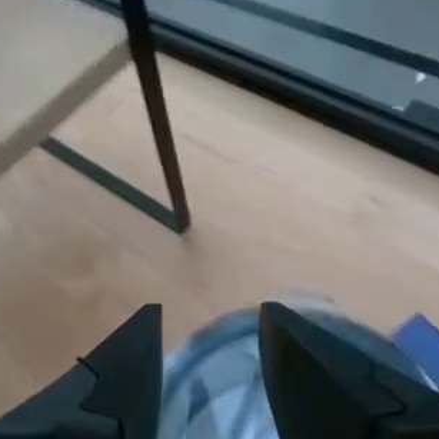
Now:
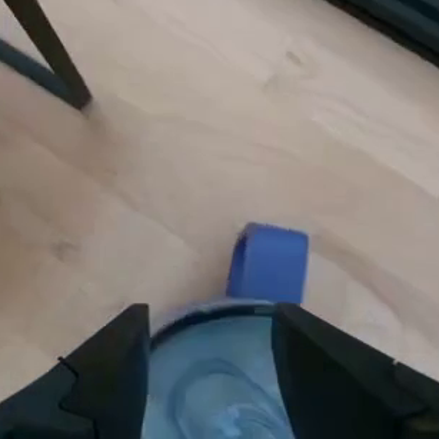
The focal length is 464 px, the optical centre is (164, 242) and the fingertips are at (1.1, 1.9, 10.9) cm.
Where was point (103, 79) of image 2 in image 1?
[200, 210]
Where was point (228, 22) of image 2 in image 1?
[312, 171]
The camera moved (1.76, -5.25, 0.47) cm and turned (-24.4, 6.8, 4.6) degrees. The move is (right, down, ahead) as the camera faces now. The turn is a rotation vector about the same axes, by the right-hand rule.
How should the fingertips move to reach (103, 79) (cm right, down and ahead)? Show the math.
Match in image 1: (200, 210)
Lens distortion: small
Corrected for the turn = (200, 210) rotated by (24.4, -6.8, -4.6) degrees = (133, -9)
Parallax in y = -9 - 79 = -88 px
Pixels from centre = -9 - 242 = -251 px
Depth = (focal length * move down - pixels from centre * move ahead) / parallax = (464 * (-5.25) - (-251) * 0.47) / (-88) = (-2436 - (-117.97)) / (-88) = -2318.03 / (-88) = 26.3 cm
Right of the camera = (x - centre x) * depth / focal length = (103 - 164) * 26.3 / 464 = -3.5 cm
Down from the camera = (y - centre y) * depth / focal length = (79 - 242) * 26.3 / 464 = -9.2 cm
Offset = (right, down, depth) - fingertips = (-3.5, -9.2, 26.3) - (1.1, 1.9, 10.9) = (-4.6, -11.1, 15.4) cm
If I closed now, would that point be between the fingertips? no
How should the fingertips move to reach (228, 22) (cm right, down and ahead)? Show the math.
Match in image 1: (312, 171)
Lens distortion: small
Corrected for the turn = (312, 171) rotated by (24.4, -6.8, -4.6) degrees = (258, -66)
Parallax in y = -66 - 22 = -88 px
Pixels from centre = -66 - 242 = -308 px
Depth = (focal length * move down - pixels from centre * move ahead) / parallax = (464 * (-5.25) - (-308) * 0.47) / (-88) = (-2436 - (-144.76)) / (-88) = -2291.24 / (-88) = 26.0 cm
Right of the camera = (x - centre x) * depth / focal length = (228 - 164) * 26.0 / 464 = 3.6 cm
Down from the camera = (y - centre y) * depth / focal length = (22 - 242) * 26.0 / 464 = -12.3 cm
Offset = (right, down, depth) - fingertips = (3.6, -12.3, 26.0) - (1.1, 1.9, 10.9) = (2.5, -14.2, 15.1) cm
If I closed now, would that point be between the fingertips? no
